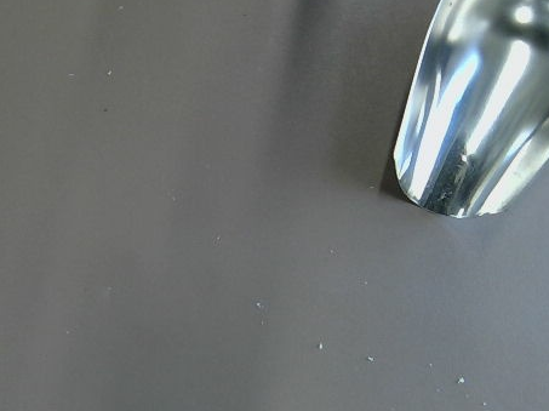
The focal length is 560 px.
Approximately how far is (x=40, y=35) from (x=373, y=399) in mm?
300

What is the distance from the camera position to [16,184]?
33.6cm

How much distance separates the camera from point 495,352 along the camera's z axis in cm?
32.4

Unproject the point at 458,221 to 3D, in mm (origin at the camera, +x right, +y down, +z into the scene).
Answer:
(107, 9, 334)

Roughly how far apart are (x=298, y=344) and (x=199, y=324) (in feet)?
0.194

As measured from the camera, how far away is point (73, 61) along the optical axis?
0.347 metres

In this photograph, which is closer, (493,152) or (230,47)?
(493,152)

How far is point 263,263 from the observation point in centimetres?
33.0

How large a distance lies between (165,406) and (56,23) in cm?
24.6

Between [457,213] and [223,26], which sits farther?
[223,26]

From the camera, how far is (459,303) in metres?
0.328

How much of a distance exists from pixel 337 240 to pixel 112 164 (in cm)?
14.4

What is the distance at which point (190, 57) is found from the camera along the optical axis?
1.141ft

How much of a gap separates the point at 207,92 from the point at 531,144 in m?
0.185

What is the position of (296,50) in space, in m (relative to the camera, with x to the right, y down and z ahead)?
(0.013, -0.094, 0.349)

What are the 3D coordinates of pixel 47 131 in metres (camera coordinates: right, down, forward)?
(-0.140, -0.046, 0.341)

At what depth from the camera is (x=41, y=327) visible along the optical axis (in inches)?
12.72

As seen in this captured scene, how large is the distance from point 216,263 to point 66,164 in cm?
11.1

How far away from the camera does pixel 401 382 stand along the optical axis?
0.321 metres

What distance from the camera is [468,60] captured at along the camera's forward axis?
1.067 ft

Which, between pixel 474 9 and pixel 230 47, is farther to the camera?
pixel 230 47
